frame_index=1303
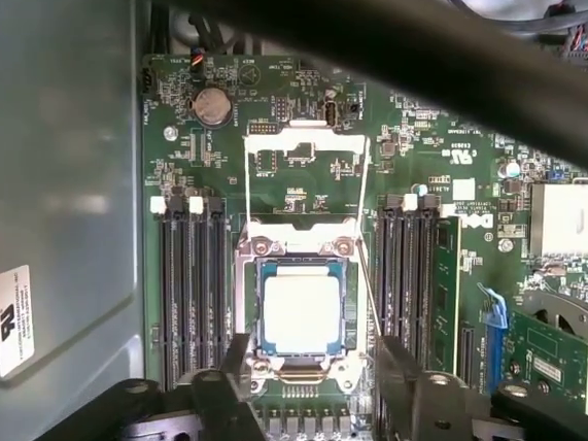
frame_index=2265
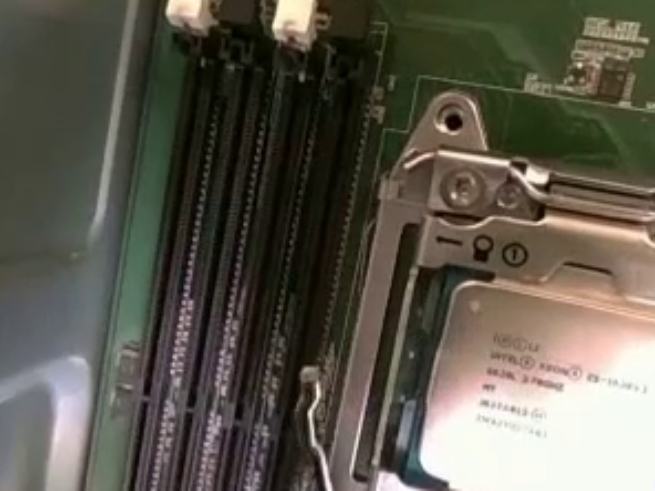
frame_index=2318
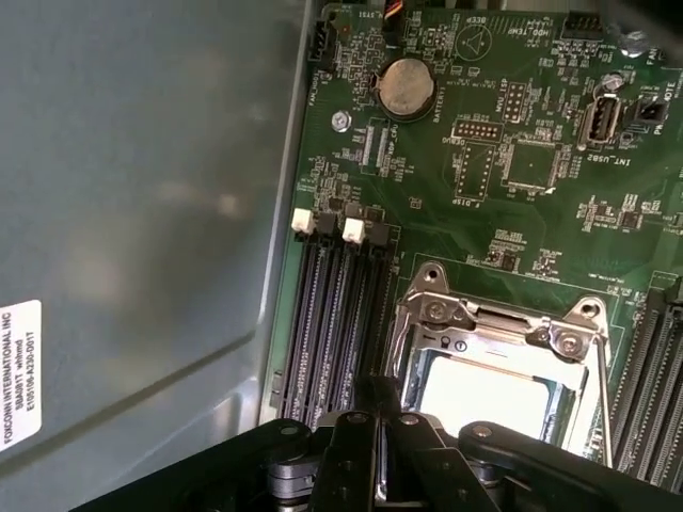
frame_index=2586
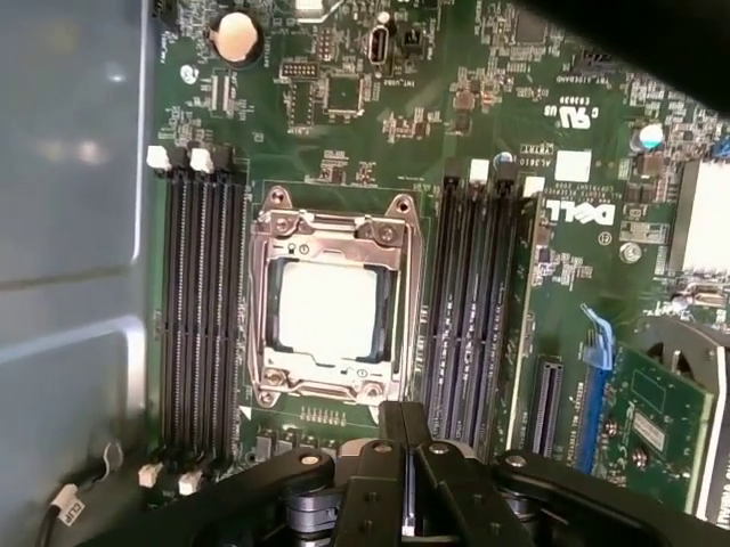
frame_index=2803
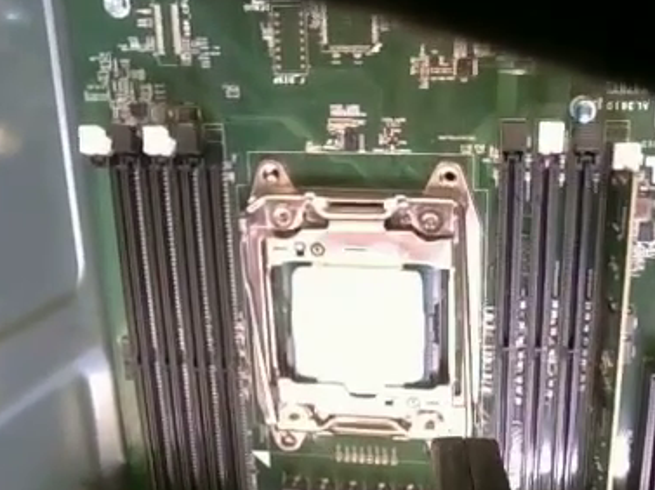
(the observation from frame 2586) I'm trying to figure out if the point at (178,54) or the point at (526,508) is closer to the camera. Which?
The point at (526,508).
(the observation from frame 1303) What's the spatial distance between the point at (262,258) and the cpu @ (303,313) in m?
0.039 meters.
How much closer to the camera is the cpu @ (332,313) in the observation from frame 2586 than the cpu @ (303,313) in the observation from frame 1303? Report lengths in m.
0.033 meters.
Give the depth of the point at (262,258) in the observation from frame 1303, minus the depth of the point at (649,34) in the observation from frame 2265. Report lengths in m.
0.068 meters.
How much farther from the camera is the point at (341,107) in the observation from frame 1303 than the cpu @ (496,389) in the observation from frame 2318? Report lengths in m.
0.078 meters.
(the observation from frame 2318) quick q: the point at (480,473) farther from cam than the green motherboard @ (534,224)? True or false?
False.
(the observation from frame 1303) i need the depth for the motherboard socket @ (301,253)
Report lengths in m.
0.229 meters.
